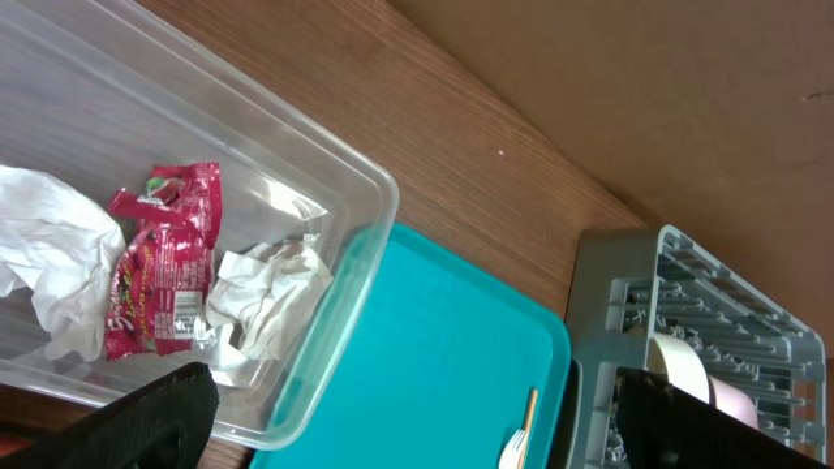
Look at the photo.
1. Is the separation between the wooden stick and the tool tip below 98 cm?
yep
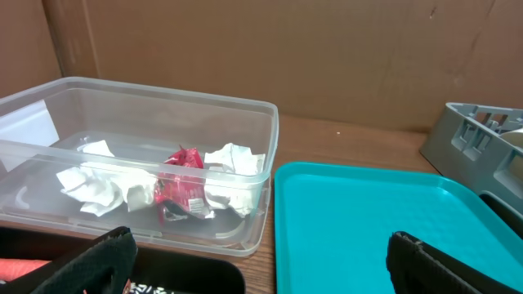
2. Is the separation between the teal tray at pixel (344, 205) and the tool tip below 60 cm?
yep
